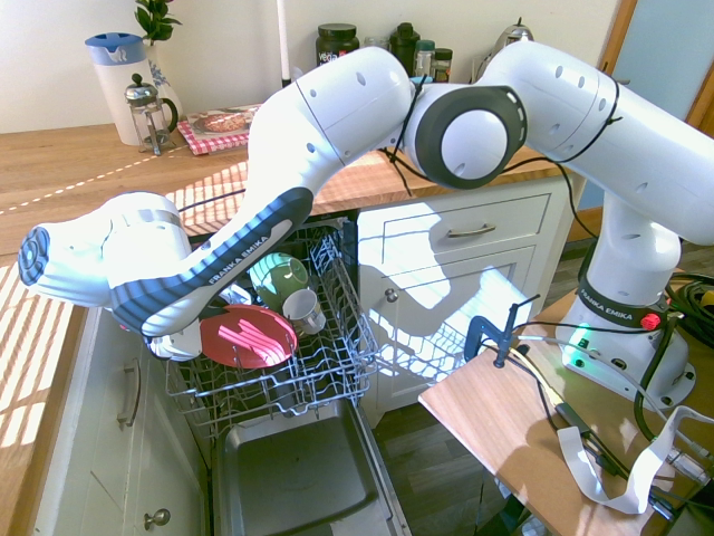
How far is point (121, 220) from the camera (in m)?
0.499
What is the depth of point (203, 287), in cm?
47.8
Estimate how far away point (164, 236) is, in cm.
50.6
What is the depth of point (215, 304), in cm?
76.8
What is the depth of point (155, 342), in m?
0.617
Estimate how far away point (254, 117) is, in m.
0.469
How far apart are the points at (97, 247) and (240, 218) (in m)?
0.188
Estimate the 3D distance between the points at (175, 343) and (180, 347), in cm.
1.1
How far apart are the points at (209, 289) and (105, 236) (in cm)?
13.6
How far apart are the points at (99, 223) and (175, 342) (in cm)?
20.9
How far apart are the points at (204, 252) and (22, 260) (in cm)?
21.9
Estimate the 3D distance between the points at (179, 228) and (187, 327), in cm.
19.7
